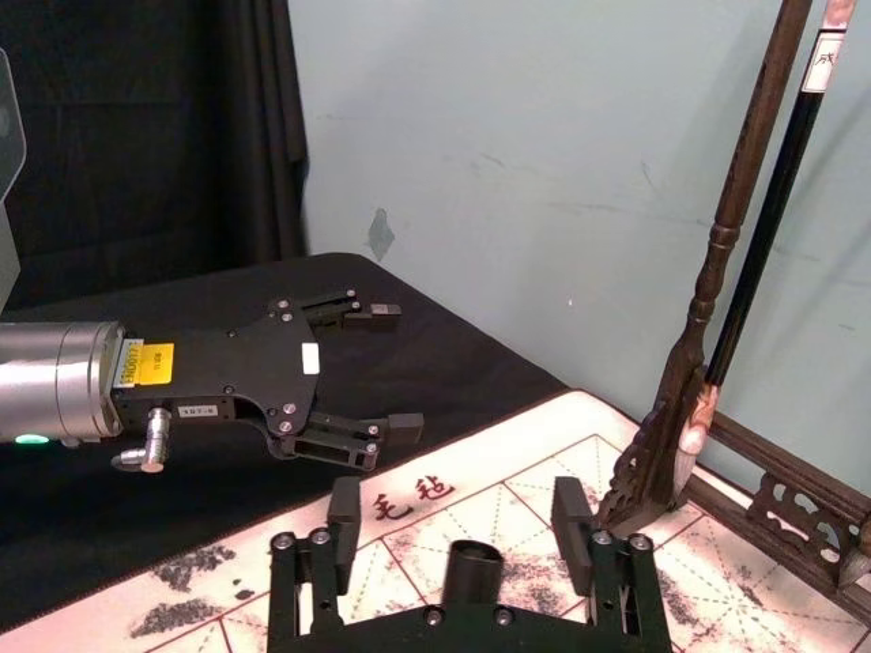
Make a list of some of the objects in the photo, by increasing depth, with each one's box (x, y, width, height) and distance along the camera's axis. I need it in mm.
- white calligraphy practice mat: [0, 392, 871, 261], 380 mm
- black curtain: [0, 0, 306, 307], 813 mm

